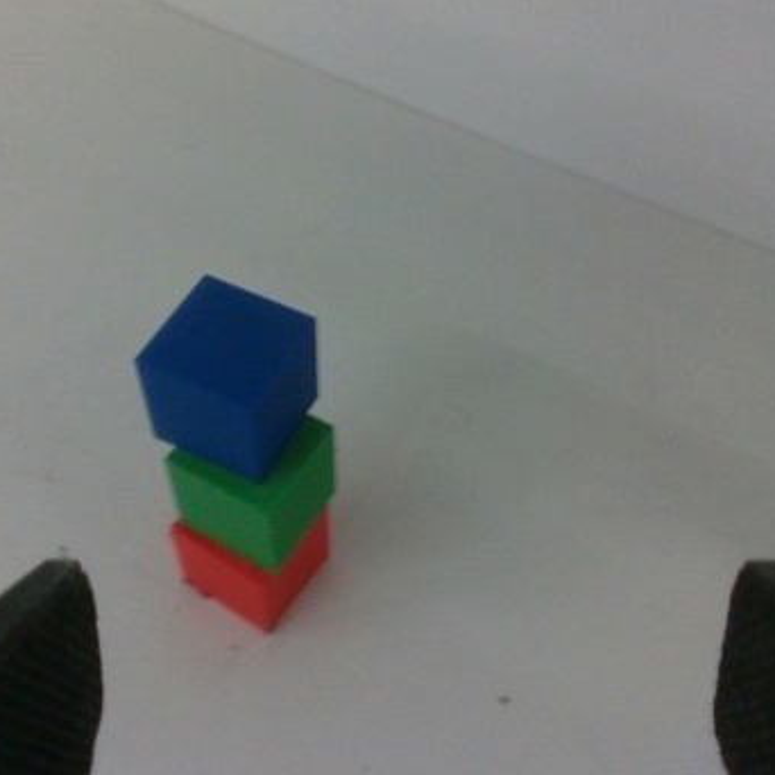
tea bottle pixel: Tea bottle not found
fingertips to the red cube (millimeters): 319
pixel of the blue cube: (227, 368)
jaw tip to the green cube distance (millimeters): 278
